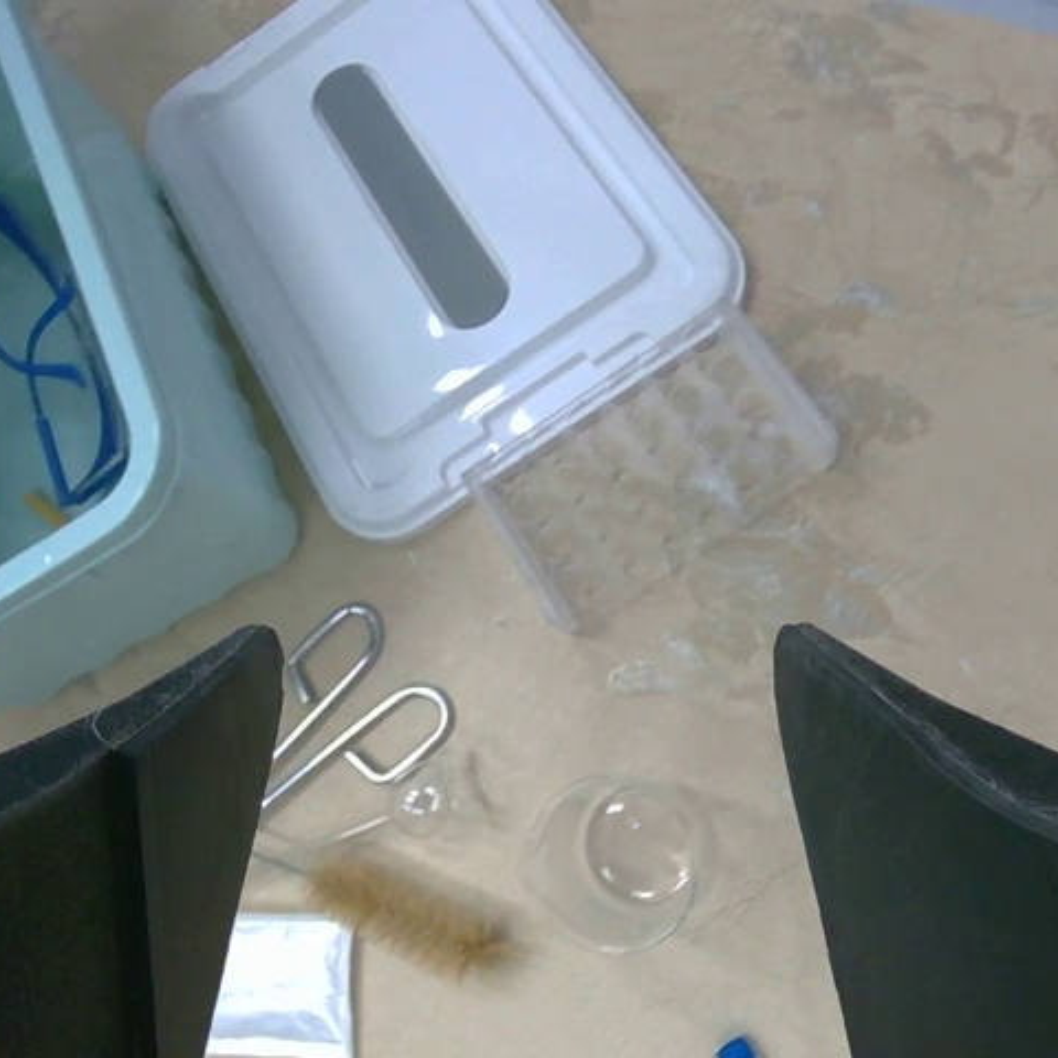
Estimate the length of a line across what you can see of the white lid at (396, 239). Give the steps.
Actual size: about 21.1 cm
Opposite edges: (246, 342), (616, 91)
Size in pixels = sqrt((616 - 246)^2 + (342 - 91)^2) = 447 px
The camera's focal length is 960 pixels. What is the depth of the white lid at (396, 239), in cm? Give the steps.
Depth = focal length * actual size / size in pixels = 960 * 21.1 / 447 = 45.3 cm
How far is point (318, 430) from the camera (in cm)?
44.2
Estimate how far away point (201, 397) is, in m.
0.41
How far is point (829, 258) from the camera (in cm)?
41.4
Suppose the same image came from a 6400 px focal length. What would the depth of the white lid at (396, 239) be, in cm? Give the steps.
Depth = focal length * actual size / size in pixels = 6400 * 21.1 / 447 = 302.1 cm
